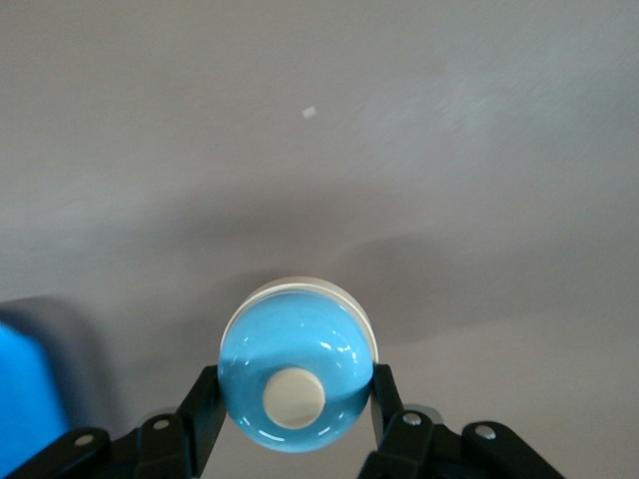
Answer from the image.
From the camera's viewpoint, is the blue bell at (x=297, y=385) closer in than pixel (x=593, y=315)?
Yes.
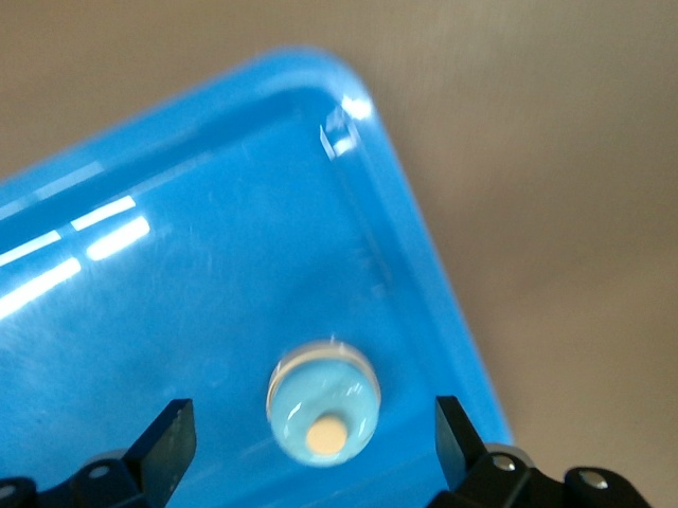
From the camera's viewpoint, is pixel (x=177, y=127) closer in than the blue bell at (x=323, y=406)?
Yes.
